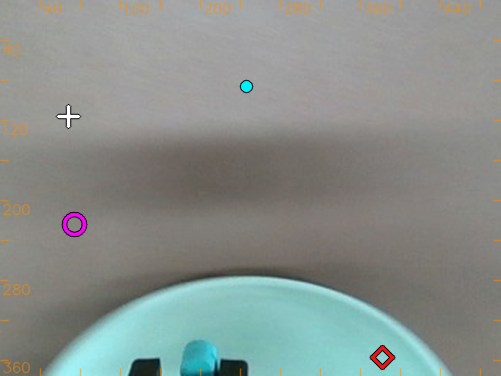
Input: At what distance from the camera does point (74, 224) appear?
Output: 25.9 cm
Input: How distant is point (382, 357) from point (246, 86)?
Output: 13.0 cm
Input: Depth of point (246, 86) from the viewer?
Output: 25.3 cm
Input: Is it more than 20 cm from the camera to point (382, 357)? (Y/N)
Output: Y
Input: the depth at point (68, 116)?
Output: 25.2 cm
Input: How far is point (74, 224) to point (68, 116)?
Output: 4.6 cm
